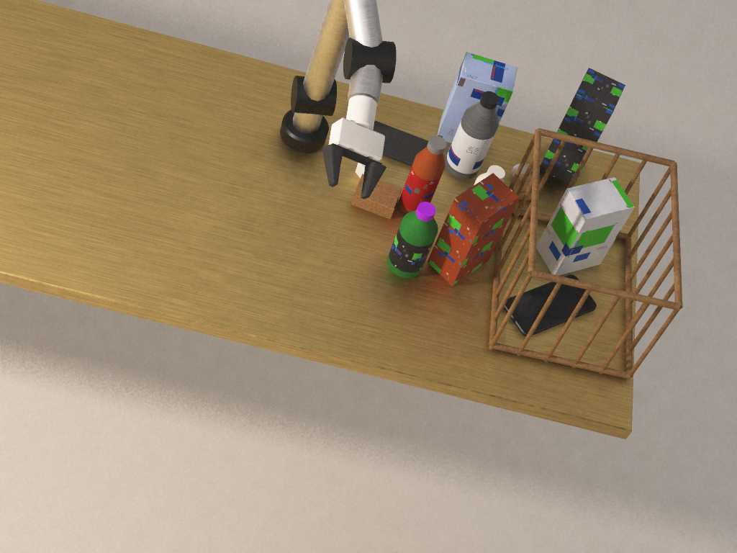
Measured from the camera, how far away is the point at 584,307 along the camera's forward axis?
2.303 m

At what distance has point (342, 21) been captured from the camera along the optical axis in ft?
6.893

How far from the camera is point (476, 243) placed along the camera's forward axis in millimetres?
2197

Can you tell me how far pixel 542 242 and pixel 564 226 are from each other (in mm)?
83

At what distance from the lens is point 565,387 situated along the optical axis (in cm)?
220.6

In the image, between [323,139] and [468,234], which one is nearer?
[468,234]

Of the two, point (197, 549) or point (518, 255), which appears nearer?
point (518, 255)

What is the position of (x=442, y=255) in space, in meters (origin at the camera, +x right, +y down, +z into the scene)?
(0.123, -0.034, 2.255)

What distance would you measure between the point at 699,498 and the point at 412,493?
26.98 inches

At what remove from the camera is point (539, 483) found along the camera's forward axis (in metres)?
3.052

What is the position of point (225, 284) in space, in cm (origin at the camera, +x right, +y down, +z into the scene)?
(-23.0, 1.3, 217.6)

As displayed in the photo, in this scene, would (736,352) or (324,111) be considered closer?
(324,111)

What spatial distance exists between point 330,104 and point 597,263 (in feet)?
1.778

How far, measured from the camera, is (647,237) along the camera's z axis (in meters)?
3.564

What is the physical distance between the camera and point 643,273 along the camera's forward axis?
348.8 cm

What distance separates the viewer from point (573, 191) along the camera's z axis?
223.8 centimetres

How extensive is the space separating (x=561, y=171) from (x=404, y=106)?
1.022 feet
